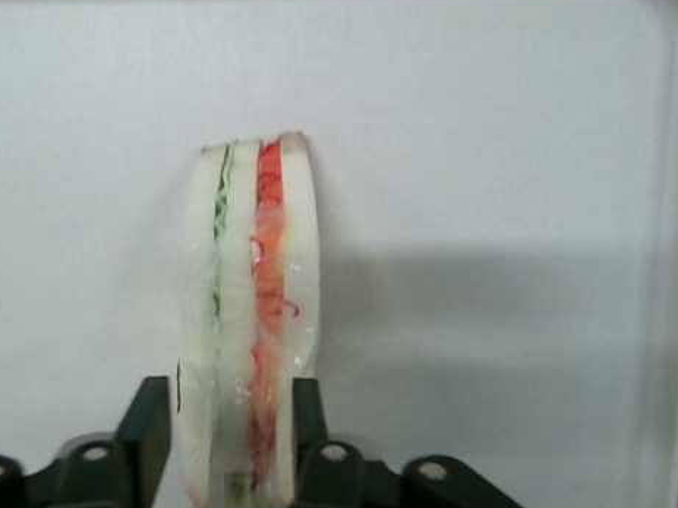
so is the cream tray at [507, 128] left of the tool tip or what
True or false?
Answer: False
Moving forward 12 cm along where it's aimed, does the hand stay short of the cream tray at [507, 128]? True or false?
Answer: False
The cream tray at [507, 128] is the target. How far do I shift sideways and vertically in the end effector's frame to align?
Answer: Right 11.2 cm and up 7.9 cm
